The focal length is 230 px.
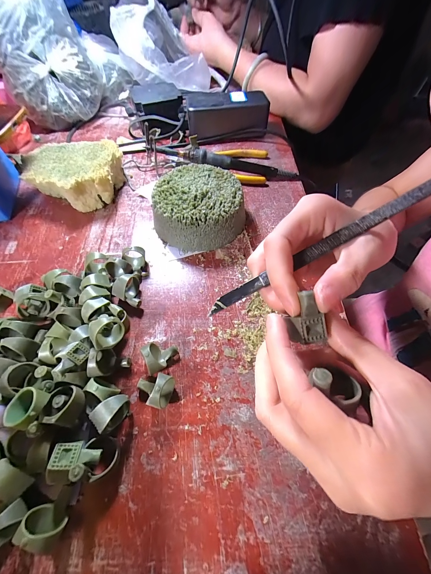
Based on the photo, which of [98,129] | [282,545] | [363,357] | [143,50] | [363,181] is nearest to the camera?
[363,357]

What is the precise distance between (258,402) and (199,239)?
176 mm

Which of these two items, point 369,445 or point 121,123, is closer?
point 369,445

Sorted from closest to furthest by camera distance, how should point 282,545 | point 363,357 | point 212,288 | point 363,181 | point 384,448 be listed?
point 384,448 < point 363,357 < point 282,545 < point 212,288 < point 363,181

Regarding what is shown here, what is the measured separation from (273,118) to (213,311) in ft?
1.460

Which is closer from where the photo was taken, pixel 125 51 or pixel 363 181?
pixel 125 51

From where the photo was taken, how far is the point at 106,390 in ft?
0.540

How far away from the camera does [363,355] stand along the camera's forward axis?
116mm

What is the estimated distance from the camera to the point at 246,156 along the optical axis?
0.358 metres

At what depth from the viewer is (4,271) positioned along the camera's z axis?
25.0 centimetres

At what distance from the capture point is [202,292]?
0.234 metres

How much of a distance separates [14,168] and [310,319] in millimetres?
433

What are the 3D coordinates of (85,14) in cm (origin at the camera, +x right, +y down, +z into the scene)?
(-32.8, -69.0, 57.4)

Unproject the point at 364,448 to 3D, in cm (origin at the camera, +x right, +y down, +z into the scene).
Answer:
(5.7, 6.2, 8.7)

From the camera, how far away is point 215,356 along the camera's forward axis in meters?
0.199

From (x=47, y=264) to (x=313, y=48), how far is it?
1.673ft

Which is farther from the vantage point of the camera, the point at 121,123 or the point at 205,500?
the point at 121,123

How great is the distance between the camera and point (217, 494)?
0.495 feet

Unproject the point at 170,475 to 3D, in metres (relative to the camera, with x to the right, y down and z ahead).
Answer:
(-0.031, 0.130, 0.157)

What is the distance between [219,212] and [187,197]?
0.132 feet

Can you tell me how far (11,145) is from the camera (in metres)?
0.367

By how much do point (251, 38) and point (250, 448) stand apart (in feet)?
2.793

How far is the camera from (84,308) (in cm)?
20.1
